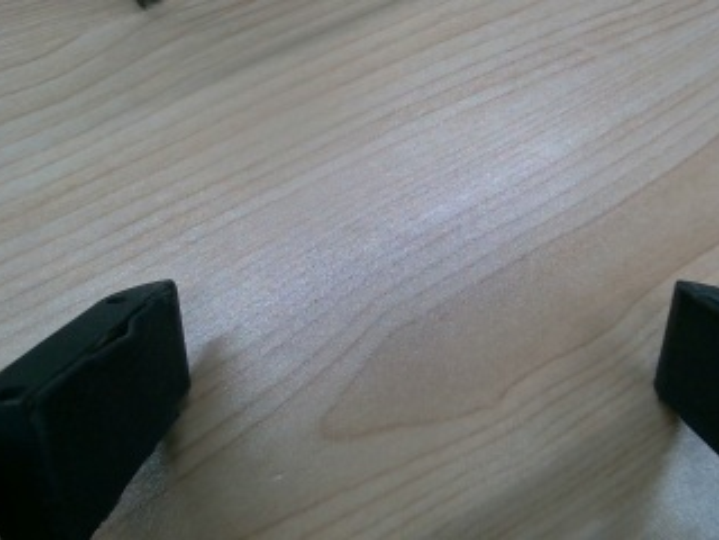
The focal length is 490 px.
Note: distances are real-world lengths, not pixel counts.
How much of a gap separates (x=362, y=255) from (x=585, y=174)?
2.32 inches

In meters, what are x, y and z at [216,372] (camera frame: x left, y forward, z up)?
(0.029, 0.099, -0.021)

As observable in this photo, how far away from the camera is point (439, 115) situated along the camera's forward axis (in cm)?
12.6

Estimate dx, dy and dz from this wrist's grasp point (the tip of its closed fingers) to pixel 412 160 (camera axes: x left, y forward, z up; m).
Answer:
(0.000, 0.007, 0.033)

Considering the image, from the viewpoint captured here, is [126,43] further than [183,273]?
Yes

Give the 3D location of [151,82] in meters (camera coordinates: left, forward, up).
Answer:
(0.056, 0.131, 0.050)

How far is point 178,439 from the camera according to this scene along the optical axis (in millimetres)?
93

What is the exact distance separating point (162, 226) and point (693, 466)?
4.75 inches

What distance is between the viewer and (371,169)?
11.9 cm

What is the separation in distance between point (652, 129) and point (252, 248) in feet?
0.347

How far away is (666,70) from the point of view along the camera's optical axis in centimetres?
13.2

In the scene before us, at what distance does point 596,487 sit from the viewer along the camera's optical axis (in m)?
0.089

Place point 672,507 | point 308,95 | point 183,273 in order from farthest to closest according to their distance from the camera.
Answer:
point 308,95 > point 183,273 > point 672,507

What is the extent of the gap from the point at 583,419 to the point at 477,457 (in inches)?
0.89

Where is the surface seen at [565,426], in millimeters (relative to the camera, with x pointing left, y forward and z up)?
(-40, 93, -30)

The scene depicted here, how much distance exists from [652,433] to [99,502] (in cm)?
9.5

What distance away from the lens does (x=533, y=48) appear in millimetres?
136

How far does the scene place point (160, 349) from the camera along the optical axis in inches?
3.03

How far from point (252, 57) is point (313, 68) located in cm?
1.7

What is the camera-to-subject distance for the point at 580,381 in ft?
0.318

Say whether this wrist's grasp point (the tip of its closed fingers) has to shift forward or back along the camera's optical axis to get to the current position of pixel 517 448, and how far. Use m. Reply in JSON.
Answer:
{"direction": "back", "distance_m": 0.020}

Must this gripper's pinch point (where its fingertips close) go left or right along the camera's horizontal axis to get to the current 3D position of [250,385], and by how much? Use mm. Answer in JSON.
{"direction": "left", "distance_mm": 35}

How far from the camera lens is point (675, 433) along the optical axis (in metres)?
0.093

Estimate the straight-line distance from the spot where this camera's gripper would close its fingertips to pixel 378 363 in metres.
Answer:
0.021

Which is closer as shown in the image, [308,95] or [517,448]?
[517,448]

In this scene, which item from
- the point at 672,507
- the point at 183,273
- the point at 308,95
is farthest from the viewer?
the point at 308,95
